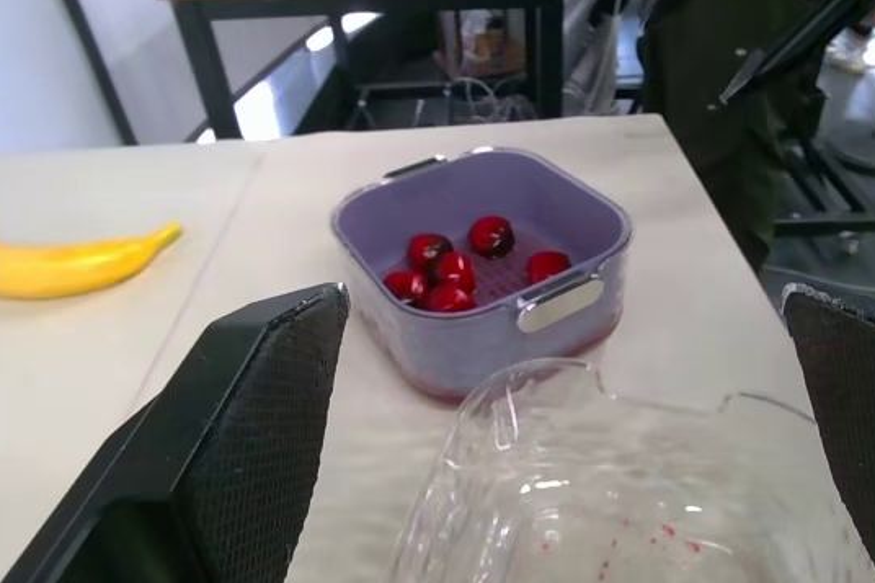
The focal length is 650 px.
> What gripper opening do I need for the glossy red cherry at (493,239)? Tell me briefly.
Something like 3.1 cm.
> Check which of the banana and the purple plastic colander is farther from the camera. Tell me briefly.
The banana.
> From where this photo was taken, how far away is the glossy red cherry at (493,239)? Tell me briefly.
44.0 cm from the camera.
